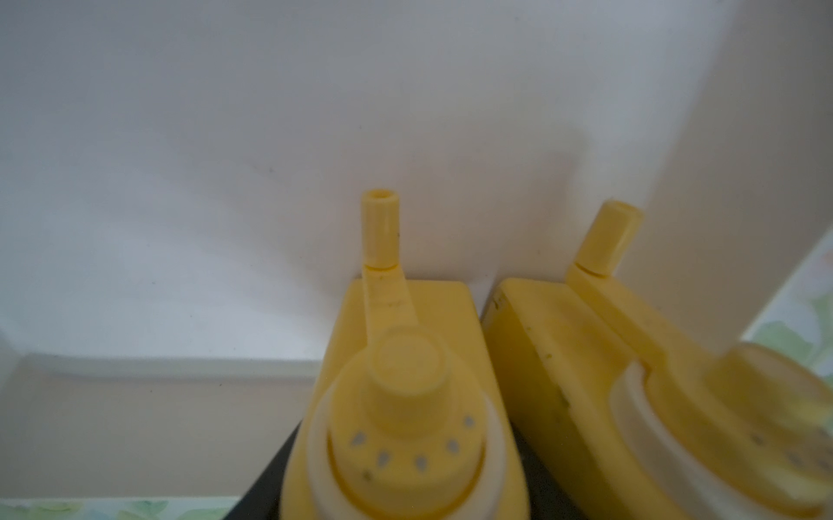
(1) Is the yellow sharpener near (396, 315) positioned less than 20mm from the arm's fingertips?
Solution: No
